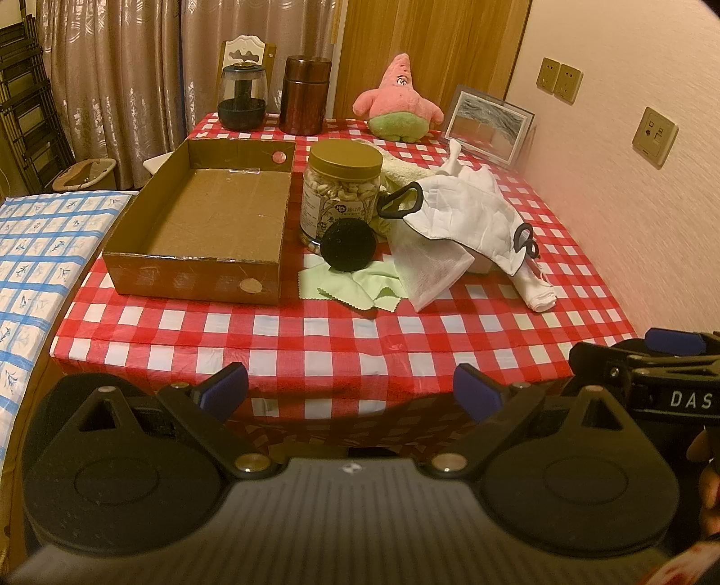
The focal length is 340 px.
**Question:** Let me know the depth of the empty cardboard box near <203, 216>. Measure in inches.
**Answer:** Around 18.4 inches.

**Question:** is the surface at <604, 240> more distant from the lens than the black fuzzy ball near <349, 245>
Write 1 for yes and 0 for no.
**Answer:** 1

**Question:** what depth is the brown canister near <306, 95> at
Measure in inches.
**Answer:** It's 27.0 inches away.

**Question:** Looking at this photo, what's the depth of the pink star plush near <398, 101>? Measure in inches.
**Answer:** Depth: 27.9 inches.

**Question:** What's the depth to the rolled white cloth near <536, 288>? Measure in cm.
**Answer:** I'd say 42.2 centimeters.

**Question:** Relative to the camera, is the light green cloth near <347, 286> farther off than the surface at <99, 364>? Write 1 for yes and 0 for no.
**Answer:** 1

